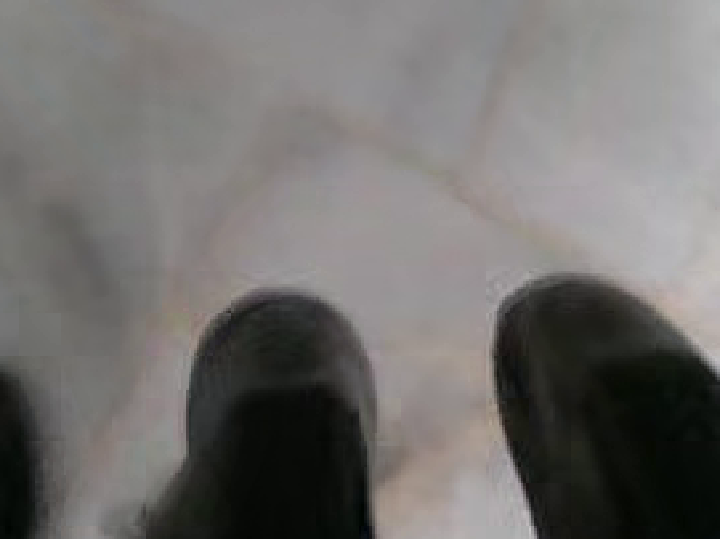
Prompt: Work out how far the point at (65, 65) is from the camera's viewpoint.
Response: 0.630 m

Prompt: Depth-wise, the point at (134, 444) or the point at (511, 415): which comes first?
Response: The point at (511, 415)

Prompt: Kindly provide the distance between the point at (511, 415) and the point at (134, 444).
Response: 0.551 m

Prompt: So how far away from us is the point at (705, 123) in this picture?
Response: 0.648 m

Prompt: Camera-to-point at (104, 205) range?
Response: 0.627 m

Prompt: What's the range from the camera to the point at (556, 181)?
Response: 0.640 m

Prompt: Distance, the point at (705, 123) to the point at (65, 65)?
Response: 0.383 m

